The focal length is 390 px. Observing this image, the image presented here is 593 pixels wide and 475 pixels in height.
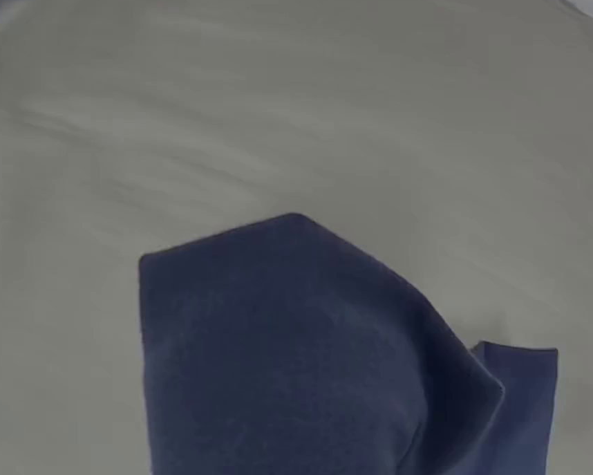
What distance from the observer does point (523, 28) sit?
1.405ft

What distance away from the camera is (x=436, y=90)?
0.302 meters

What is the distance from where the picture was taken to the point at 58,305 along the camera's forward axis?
188 millimetres

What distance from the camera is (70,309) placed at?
187 millimetres

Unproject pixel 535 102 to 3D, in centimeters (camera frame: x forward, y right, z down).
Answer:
(32.1, 21.9, -13.9)

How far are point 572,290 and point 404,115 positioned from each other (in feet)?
0.546

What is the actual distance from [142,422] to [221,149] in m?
0.168

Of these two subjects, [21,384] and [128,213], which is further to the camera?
[128,213]

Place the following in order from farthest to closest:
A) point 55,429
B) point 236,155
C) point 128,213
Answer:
point 236,155
point 128,213
point 55,429

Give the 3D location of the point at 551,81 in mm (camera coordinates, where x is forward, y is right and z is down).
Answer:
(354, 267, -183)

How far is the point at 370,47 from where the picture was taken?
0.328 metres

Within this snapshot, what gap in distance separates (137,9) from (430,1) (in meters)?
0.323

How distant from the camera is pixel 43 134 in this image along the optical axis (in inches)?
10.05

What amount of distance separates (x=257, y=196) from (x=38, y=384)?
0.522 feet

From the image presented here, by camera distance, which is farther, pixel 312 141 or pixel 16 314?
pixel 312 141

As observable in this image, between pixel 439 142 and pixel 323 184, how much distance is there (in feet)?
0.319

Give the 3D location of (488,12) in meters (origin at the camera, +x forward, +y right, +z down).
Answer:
(0.434, 0.243, -0.309)

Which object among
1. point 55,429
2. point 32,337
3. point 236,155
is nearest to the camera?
point 55,429

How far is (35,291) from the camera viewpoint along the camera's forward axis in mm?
192

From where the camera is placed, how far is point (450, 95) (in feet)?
0.989

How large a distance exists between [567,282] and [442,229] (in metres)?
0.092

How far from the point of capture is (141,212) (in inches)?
8.67

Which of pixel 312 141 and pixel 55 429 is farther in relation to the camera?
pixel 312 141
